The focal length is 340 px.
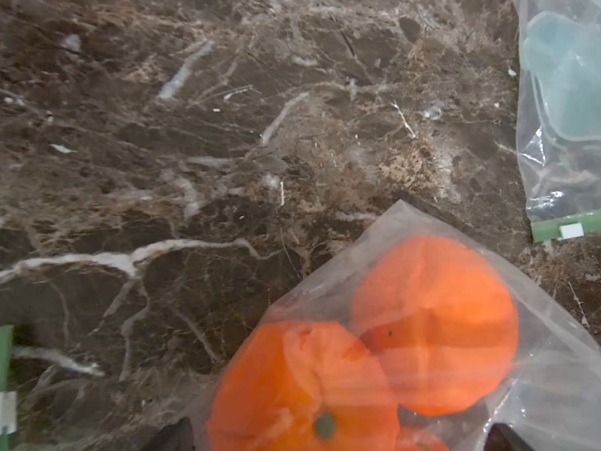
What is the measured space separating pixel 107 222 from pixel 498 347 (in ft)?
0.615

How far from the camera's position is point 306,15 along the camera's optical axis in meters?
0.214

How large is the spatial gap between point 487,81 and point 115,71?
0.233 m

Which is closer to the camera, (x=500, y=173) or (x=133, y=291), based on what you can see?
(x=133, y=291)

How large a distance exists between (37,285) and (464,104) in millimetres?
260

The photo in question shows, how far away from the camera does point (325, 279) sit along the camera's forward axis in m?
0.185

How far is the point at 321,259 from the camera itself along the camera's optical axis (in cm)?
18.7

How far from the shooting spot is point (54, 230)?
16.4cm

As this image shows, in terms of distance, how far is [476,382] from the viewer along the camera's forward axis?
0.137 m

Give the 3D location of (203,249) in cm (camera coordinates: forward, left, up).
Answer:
(17.6, 4.8, -1.2)

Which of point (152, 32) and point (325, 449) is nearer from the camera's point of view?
point (325, 449)

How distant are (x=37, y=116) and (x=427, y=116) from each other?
0.210 m

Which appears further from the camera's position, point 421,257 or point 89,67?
point 89,67

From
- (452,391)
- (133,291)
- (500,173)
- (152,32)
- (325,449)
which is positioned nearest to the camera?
(325,449)

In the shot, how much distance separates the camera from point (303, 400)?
0.384ft

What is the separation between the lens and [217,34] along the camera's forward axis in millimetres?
199

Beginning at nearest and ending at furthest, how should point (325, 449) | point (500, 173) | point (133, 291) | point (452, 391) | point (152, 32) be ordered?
point (325, 449)
point (452, 391)
point (133, 291)
point (152, 32)
point (500, 173)

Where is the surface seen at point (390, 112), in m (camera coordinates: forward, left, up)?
(0.215, -0.058, 0.066)

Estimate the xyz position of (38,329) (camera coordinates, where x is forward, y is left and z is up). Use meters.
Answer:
(0.156, 0.112, -0.043)

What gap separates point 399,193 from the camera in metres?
0.205

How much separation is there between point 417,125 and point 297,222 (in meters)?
0.102

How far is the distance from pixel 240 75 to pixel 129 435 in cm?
17.7

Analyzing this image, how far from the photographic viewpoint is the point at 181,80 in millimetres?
190
